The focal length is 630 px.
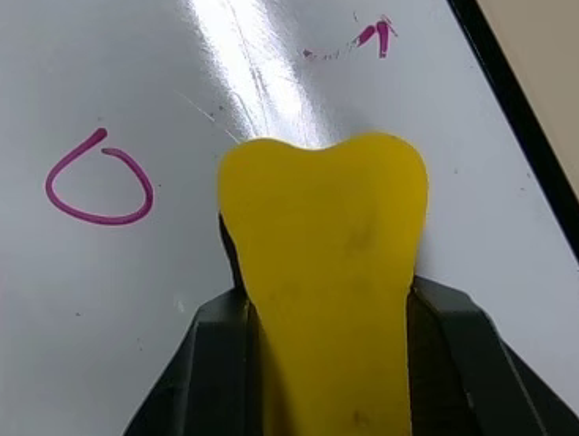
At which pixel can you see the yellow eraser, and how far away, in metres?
(324, 210), 0.093 metres

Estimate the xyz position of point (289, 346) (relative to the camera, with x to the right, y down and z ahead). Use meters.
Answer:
(0.000, 0.019, 0.090)

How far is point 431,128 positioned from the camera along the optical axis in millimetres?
121

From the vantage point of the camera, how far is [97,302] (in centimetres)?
11.8

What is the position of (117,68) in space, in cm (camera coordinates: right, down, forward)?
(-3.4, -2.9, 12.4)

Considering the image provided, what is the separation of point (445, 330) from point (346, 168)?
0.095ft

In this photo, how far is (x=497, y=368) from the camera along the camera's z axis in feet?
0.239

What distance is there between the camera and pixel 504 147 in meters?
0.120

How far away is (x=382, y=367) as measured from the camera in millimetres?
89

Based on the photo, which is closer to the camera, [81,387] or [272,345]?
[272,345]

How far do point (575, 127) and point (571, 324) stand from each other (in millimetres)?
37

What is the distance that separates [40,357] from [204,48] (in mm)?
68

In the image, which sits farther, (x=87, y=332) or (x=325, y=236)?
(x=87, y=332)

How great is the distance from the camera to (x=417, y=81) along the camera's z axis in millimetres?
122

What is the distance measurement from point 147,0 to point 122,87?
0.060ft

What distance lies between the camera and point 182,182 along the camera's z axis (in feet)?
0.397

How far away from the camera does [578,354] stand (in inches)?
4.56
